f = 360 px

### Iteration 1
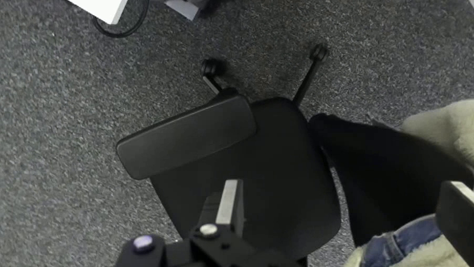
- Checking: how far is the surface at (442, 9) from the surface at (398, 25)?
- roughly 15cm
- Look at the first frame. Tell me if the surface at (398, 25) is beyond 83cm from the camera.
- yes

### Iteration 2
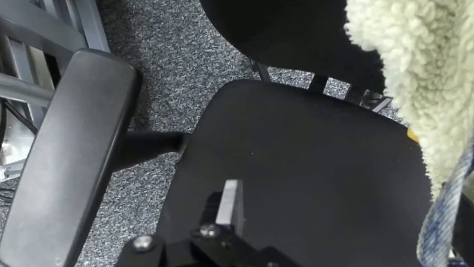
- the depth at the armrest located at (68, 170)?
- roughly 38cm
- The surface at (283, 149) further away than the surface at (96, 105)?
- yes
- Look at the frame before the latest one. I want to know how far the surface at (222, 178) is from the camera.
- roughly 90cm
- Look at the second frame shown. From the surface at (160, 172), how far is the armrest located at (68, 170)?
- roughly 75cm

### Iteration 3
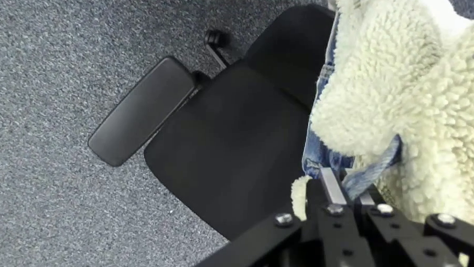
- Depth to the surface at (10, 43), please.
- roughly 143cm
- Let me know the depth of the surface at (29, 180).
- roughly 158cm
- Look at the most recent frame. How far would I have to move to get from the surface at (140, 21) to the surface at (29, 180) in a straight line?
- roughly 83cm
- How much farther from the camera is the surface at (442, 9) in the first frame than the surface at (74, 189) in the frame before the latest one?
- 81cm
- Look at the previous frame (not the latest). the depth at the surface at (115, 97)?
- roughly 38cm
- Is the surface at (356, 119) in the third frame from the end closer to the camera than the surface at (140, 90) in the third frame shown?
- no
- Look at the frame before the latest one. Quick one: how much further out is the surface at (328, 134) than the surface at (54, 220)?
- roughly 24cm
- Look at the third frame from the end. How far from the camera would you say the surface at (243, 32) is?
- roughly 126cm
